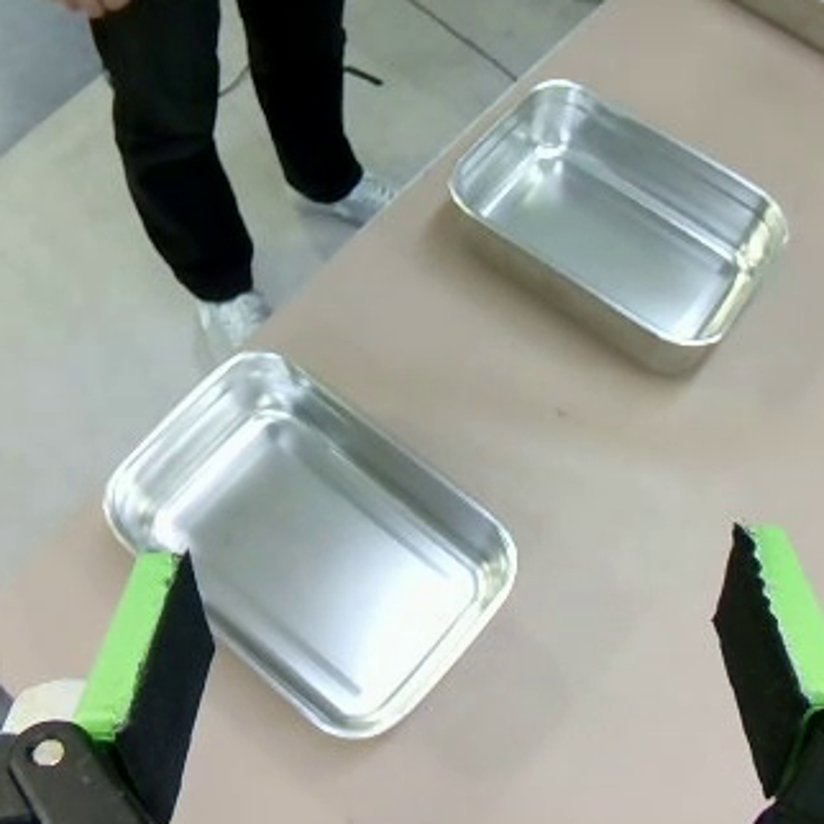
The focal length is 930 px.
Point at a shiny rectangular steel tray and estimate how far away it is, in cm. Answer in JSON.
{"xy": [351, 574], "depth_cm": 47.0}
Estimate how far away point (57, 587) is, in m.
0.471
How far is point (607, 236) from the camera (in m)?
0.571
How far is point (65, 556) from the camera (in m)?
0.480
